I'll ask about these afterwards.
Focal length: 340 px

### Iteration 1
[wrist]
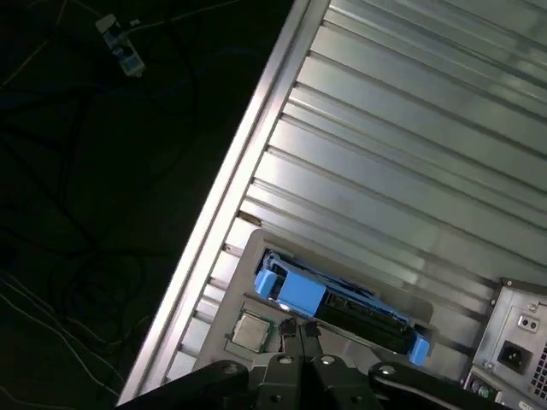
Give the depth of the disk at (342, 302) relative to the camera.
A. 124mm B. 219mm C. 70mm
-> B
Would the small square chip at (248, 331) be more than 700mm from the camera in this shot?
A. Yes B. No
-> B

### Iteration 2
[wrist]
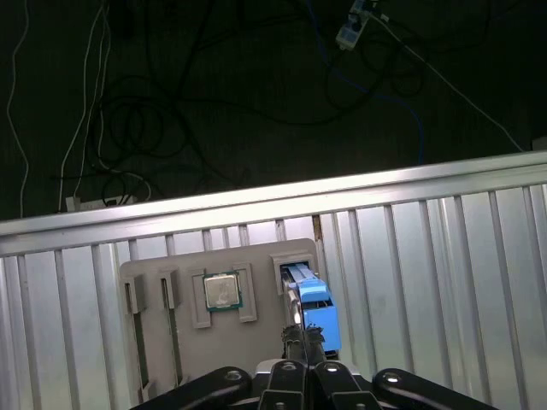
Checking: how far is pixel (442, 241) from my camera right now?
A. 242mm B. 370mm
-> B

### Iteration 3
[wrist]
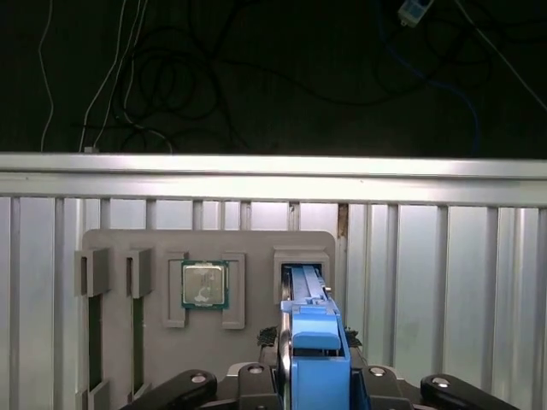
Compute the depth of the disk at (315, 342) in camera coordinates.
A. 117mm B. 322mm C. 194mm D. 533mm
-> A
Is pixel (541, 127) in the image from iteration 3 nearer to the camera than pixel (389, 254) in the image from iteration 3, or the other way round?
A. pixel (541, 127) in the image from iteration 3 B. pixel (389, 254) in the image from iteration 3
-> B

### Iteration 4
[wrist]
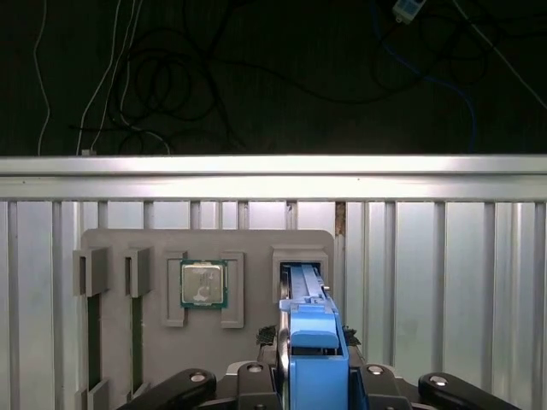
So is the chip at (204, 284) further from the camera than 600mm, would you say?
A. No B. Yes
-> A
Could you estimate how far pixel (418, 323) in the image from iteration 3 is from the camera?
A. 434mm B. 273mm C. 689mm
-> B
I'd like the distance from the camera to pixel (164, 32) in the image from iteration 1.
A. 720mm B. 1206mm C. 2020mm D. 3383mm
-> B
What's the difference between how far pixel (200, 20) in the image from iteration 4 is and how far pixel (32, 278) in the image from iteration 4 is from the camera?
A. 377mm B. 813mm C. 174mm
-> B
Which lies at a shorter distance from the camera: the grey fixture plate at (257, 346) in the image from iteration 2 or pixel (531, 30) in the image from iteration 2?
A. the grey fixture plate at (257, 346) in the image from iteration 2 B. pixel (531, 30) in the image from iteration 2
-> A
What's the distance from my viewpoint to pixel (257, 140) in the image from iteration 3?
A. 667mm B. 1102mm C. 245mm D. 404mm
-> B
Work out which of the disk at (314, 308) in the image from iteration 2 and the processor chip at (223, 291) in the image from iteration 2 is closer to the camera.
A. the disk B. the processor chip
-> A
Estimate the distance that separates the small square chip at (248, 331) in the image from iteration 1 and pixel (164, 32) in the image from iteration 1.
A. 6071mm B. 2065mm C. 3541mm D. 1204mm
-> D
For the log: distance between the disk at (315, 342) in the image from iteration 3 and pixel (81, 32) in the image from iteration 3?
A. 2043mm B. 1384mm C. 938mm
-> B
